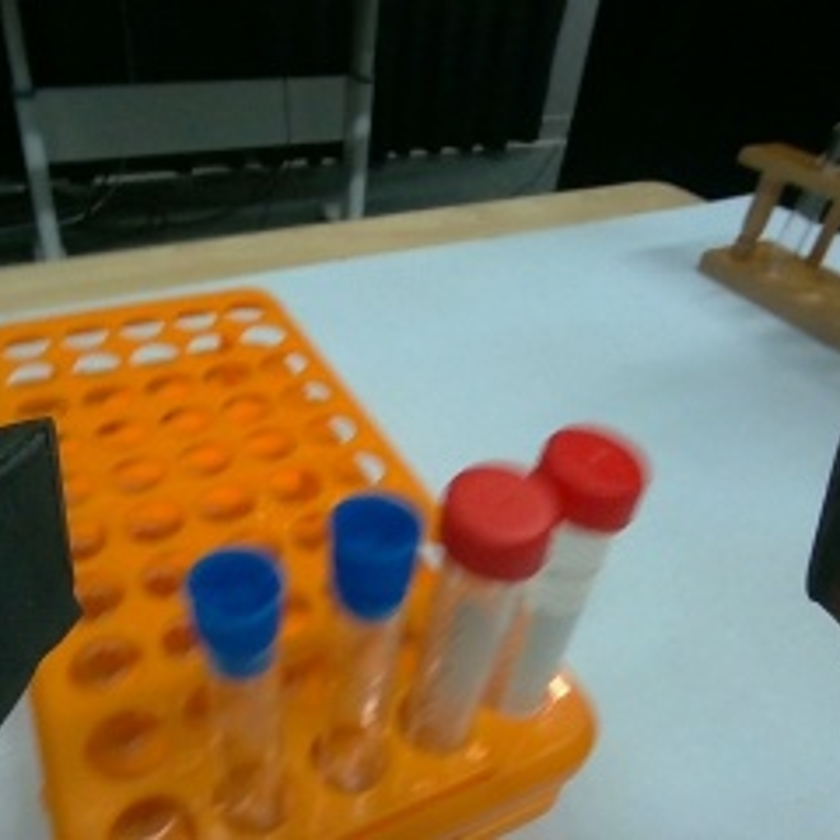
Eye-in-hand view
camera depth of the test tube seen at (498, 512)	5 in.
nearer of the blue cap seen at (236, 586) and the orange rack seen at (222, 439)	The blue cap.
